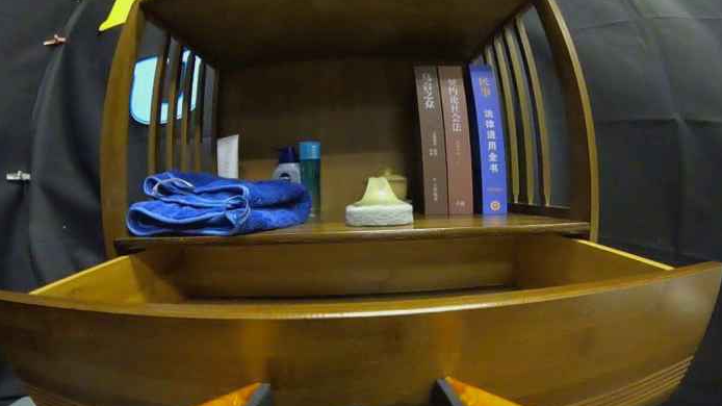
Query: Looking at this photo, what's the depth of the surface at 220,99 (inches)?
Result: 25.4 inches
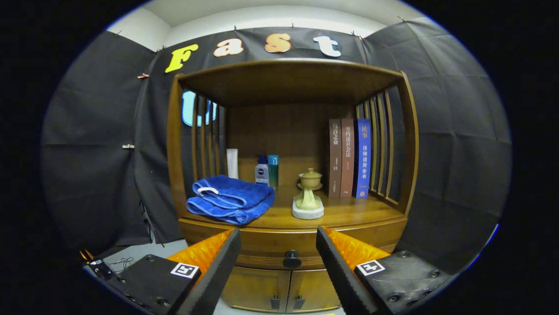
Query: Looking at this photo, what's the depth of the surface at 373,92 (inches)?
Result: 15.7 inches
